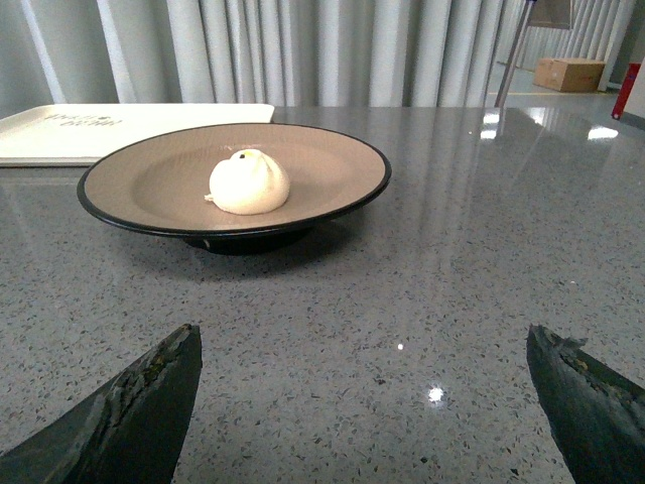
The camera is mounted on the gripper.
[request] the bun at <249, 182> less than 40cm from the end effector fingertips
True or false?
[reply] True
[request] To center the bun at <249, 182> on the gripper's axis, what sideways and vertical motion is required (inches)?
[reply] The sideways and vertical offset from the gripper's axis to the bun at <249, 182> is 2in to the left and 1in down.
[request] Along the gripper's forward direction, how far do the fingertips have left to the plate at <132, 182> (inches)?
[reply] 8in from the fingertips.
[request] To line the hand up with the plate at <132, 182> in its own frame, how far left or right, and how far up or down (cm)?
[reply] The gripper should go 15cm to the left and 4cm down.
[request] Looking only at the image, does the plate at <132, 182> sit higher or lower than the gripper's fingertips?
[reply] In the image, the plate at <132, 182> appears higher than the gripper's fingertips.
